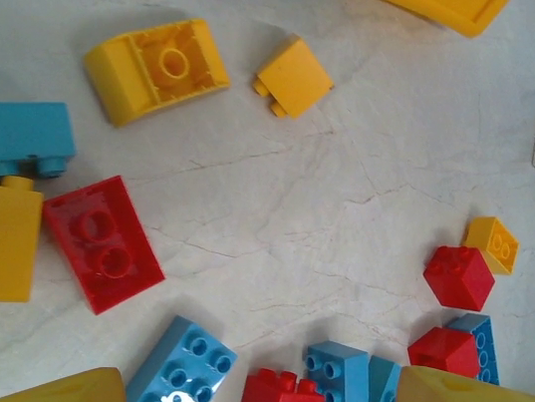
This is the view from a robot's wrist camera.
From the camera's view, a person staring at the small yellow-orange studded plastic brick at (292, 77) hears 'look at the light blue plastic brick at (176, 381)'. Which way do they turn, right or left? left
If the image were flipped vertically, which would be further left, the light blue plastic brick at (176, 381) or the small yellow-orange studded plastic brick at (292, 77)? the light blue plastic brick
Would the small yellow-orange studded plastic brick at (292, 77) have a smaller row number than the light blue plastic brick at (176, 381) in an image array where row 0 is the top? yes
